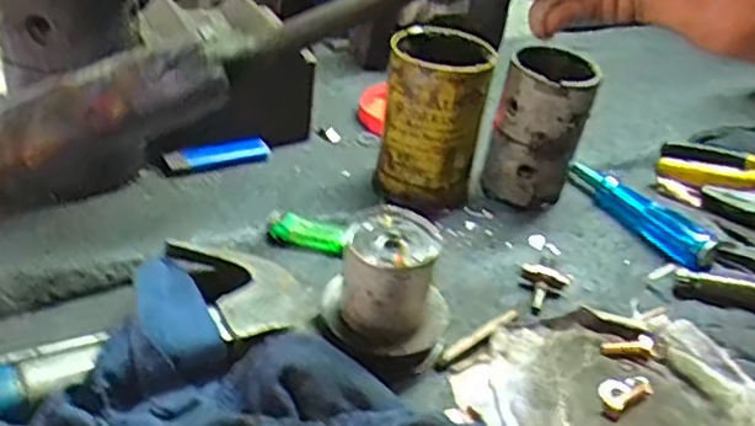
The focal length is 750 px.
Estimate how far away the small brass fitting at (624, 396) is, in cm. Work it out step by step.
Endpoints: (602, 413), (647, 379)
True size ≈ 3.1 cm
Size in the image = √((647 − 602)² + (413 − 379)²) = 56 px
Distance from the camera = focal length × true size / size in the image = 750 × 3.1 / 56 = 41.5 cm
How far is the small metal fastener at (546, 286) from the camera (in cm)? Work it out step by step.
Endpoints: (536, 263), (536, 315)
True size ≈ 3.3 cm
Size in the image = 315 − 263 = 52 px
Distance from the camera = focal length × true size / size in the image = 750 × 3.3 / 52 = 47.6 cm
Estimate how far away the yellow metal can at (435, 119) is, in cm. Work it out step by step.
Endpoints: (449, 27), (409, 207)
True size ≈ 13.6 cm
Size in the image = √((449 − 409)² + (207 − 27)²) = 184 px
Distance from the camera = focal length × true size / size in the image = 750 × 13.6 / 184 = 55.4 cm
